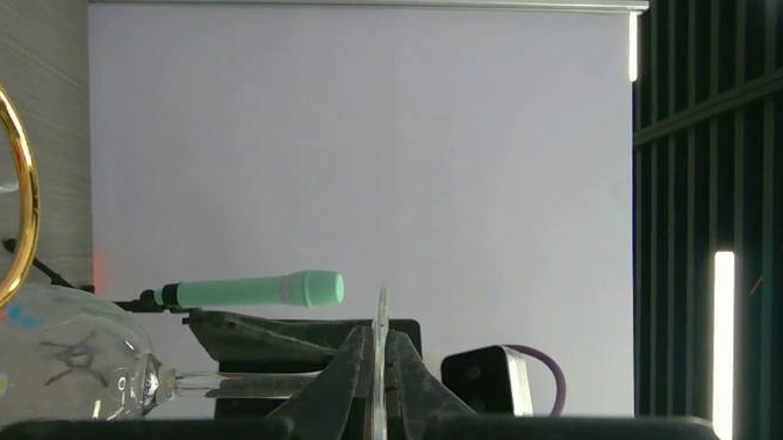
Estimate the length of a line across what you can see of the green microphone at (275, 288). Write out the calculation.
Physical size ≈ 23.9 cm
Endpoints: (154, 292), (344, 287)
Size in pixels = sqrt((344 - 154)^2 + (292 - 287)^2) = 190 px
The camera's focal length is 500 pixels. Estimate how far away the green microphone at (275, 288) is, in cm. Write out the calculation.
Depth = focal length * physical size / size in pixels = 500 * 23.9 / 190 = 62.9 cm
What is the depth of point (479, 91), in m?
0.867
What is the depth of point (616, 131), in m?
0.885
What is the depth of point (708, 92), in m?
2.178
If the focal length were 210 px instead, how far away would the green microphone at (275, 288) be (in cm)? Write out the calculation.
Depth = focal length * physical size / size in pixels = 210 * 23.9 / 190 = 26.4 cm
